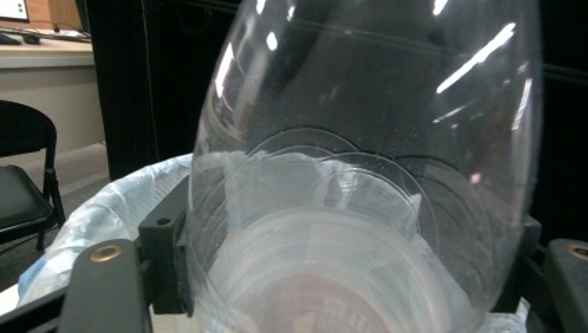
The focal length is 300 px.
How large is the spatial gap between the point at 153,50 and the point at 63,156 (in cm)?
92.4

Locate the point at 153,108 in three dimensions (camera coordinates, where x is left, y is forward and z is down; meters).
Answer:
(0.720, 1.532, -0.295)

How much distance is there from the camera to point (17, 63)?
1.230 meters

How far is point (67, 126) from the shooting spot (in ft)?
4.937

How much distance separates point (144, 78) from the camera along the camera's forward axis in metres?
1.421

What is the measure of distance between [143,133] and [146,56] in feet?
1.257

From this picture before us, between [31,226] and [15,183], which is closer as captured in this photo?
[31,226]

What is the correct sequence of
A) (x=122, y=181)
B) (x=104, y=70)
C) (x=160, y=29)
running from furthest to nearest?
(x=160, y=29) → (x=104, y=70) → (x=122, y=181)

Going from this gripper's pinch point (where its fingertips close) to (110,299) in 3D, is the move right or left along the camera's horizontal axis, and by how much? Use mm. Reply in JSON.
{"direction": "left", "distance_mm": 41}

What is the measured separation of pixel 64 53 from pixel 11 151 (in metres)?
0.845

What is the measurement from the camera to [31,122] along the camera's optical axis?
0.752 meters

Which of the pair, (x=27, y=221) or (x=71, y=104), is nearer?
(x=27, y=221)

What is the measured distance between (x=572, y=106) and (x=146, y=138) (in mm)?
1663

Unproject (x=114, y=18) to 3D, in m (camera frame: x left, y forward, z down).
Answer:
(0.723, 1.200, -0.595)

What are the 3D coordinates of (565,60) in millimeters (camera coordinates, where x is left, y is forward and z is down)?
(-621, 686, -244)

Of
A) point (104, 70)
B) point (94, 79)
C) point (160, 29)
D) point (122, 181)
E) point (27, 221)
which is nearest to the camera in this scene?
point (122, 181)

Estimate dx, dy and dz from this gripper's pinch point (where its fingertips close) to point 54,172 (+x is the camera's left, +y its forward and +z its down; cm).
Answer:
(75.5, 81.5, 1.1)

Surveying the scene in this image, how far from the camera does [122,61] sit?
51.06 inches

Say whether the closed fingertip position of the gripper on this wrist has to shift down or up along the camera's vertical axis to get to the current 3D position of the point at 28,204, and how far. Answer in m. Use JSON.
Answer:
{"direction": "down", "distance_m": 0.106}

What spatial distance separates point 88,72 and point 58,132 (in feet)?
1.082

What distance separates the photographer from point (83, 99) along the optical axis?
152.9cm

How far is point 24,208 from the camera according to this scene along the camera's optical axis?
2.866ft

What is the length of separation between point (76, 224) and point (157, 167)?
2.83 inches

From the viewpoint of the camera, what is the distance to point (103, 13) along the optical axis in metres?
1.158

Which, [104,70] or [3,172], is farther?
[104,70]

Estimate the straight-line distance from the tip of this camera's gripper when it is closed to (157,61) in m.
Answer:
1.585

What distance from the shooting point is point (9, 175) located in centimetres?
98.8
